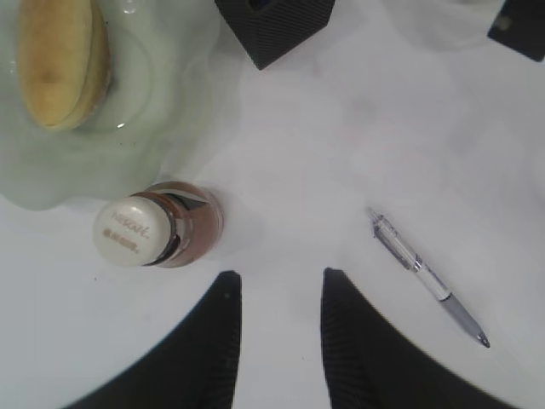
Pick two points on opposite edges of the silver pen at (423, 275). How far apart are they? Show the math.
True span ≈ 14.7 cm
Opposite edges: (367, 213), (487, 347)
Apparent span = √((487 − 367)² + (347 − 213)²) = 180 px
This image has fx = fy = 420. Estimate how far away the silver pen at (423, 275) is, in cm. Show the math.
Depth = focal length × true span ÷ apparent span = 420 × 14.7 ÷ 180 = 34.3 cm
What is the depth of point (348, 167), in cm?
35.5
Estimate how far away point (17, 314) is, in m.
0.345
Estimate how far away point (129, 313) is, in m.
0.347
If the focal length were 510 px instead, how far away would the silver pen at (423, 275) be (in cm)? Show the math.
Depth = focal length × true span ÷ apparent span = 510 × 14.7 ÷ 180 = 41.6 cm
